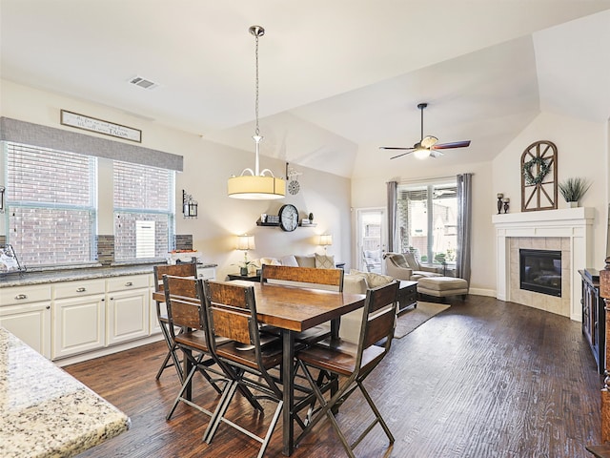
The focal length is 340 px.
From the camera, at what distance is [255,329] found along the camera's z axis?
1.92 metres

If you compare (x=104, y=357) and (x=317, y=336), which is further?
(x=104, y=357)

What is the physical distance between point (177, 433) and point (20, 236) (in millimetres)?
2757

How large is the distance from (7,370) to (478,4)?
2994 mm

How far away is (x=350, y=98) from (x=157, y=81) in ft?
9.65

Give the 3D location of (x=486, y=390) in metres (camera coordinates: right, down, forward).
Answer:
(1.58, 1.40, 2.92)

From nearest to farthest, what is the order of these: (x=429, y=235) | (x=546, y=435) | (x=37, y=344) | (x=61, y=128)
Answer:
1. (x=546, y=435)
2. (x=37, y=344)
3. (x=61, y=128)
4. (x=429, y=235)

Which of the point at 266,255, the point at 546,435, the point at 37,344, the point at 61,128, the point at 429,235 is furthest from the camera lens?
the point at 429,235

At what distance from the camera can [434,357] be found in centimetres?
371

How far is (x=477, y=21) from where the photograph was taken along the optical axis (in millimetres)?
2393

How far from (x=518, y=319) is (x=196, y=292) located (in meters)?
5.19

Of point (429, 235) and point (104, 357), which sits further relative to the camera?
point (429, 235)

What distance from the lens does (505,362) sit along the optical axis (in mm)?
3561

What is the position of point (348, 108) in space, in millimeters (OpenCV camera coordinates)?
(737, -2049, 5715)

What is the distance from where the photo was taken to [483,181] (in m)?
7.14

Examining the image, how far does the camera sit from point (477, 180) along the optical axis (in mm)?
7219

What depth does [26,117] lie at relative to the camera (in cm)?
346

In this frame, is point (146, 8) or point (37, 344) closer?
point (146, 8)

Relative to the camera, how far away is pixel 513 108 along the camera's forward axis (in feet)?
18.7

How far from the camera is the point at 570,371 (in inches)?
129

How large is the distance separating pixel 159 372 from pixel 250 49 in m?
2.95

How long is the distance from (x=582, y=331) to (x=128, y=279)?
583cm

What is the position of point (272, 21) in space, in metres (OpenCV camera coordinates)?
(-0.24, -1.51, 2.46)
